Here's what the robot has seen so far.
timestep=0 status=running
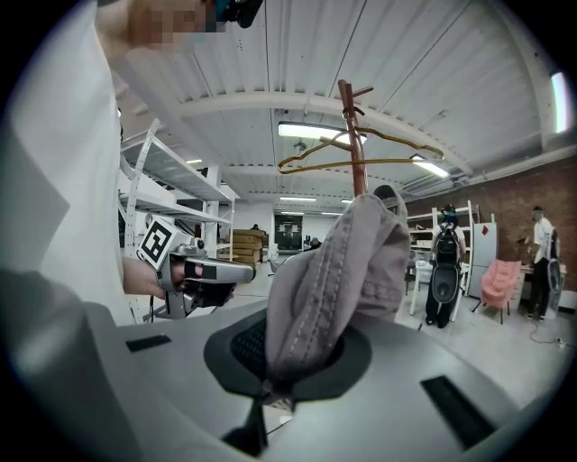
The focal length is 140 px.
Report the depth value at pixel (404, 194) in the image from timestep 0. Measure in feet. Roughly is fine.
12 feet.
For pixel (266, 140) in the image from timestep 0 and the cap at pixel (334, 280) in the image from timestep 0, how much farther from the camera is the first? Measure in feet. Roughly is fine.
7 feet.
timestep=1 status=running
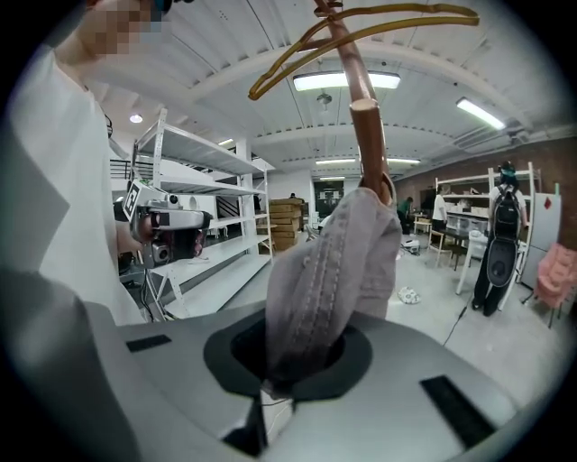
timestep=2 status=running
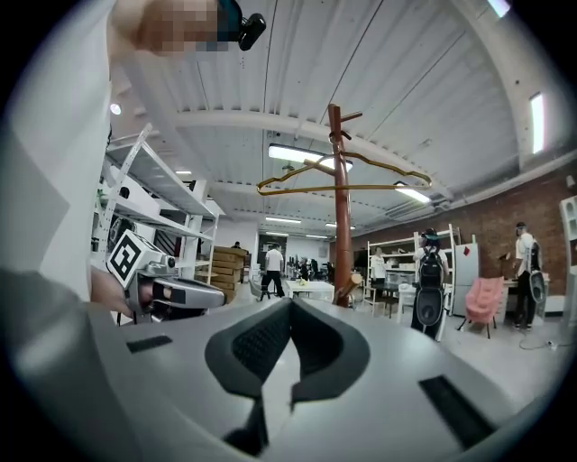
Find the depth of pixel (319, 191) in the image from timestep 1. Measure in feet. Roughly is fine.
17 feet.
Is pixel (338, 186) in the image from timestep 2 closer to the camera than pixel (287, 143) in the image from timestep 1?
Yes.
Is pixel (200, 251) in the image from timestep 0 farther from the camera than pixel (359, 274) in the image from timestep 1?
Yes.
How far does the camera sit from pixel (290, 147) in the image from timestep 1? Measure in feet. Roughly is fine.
12 feet.
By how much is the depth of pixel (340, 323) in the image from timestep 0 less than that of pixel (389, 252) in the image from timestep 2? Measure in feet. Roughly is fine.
12 feet.
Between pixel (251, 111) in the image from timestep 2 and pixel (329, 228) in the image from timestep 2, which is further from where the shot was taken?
Pixel (329, 228) in the image from timestep 2.
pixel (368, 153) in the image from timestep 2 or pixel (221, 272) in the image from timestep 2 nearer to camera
Pixel (368, 153) in the image from timestep 2.
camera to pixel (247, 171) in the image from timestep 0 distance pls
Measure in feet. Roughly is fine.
10 feet.
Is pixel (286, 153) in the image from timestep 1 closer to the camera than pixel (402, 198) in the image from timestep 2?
No.
